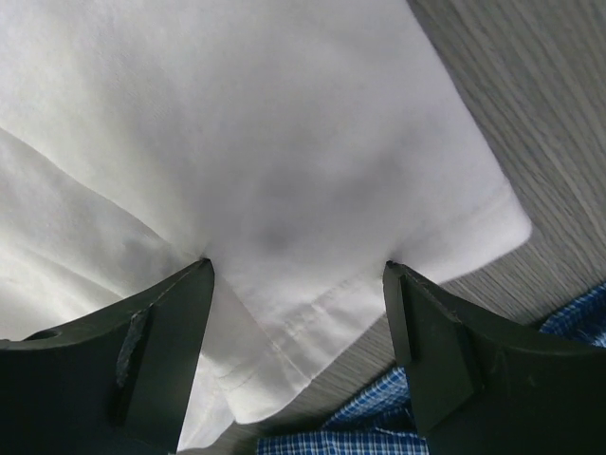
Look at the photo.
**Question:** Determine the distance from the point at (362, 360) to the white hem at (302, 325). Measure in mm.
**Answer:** 58 mm

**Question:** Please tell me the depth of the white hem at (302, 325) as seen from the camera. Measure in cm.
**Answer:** 17.3 cm

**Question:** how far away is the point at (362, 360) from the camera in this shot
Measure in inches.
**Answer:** 8.2 in

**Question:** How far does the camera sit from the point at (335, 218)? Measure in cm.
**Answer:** 14.6 cm

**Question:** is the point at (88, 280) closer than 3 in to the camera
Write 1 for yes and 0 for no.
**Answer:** 0

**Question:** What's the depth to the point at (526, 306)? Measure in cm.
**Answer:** 20.4 cm

